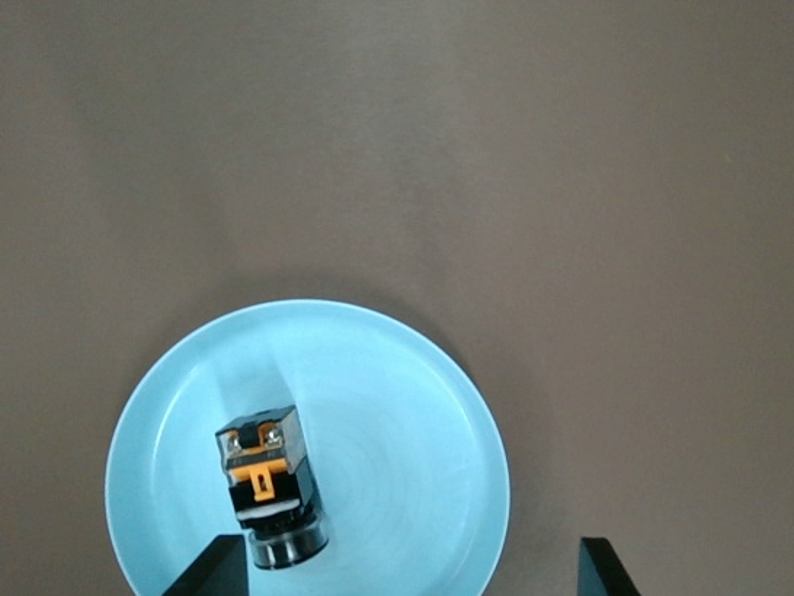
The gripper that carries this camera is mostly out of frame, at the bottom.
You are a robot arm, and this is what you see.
the light blue plate near (409, 465) offset from the gripper tips along pointing direction: 4.4 in.
lateral move to align with the light blue plate near (409, 465): Left 0.3 in.
